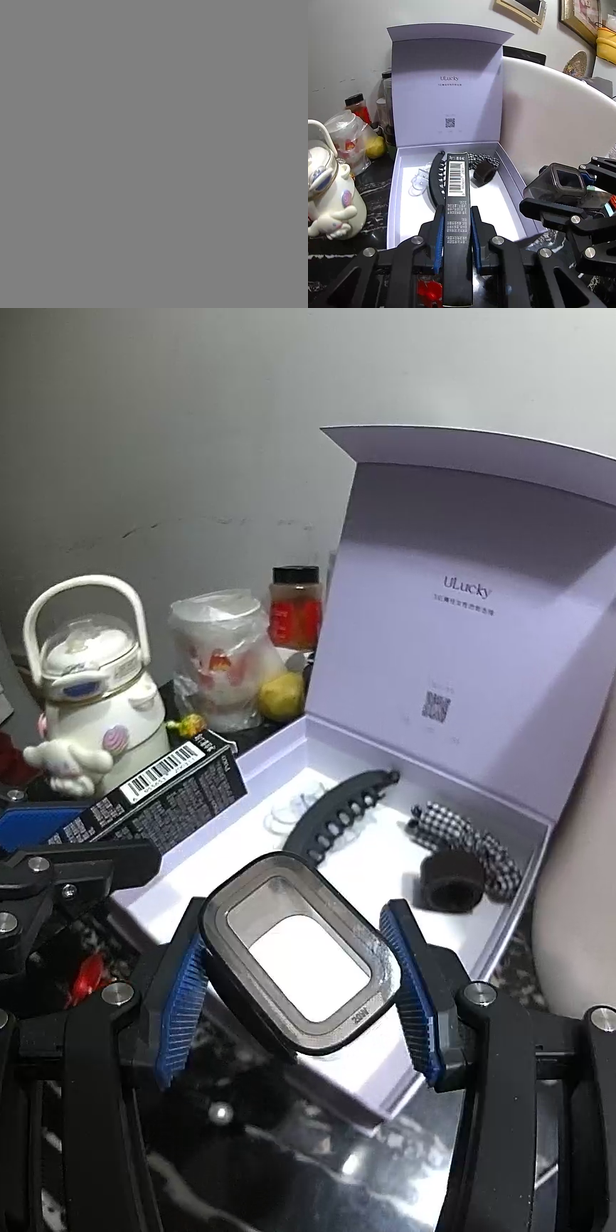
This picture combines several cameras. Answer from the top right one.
Estimate the camera's range to the open lilac box near 395,201.
A: 45 millimetres
B: 79 millimetres
C: 138 millimetres
D: 243 millimetres
D
How far from the camera would you say the lemon near 376,148 is?
A: 489 millimetres
B: 343 millimetres
B
How much jaw opening does the barcode near 456,179 require?
A: 13 millimetres
B: 28 millimetres
A
I'm trying to tell which is farther from the camera, the white cartoon kettle near 325,196 or the barcode near 456,179.
A: the white cartoon kettle
B: the barcode
A
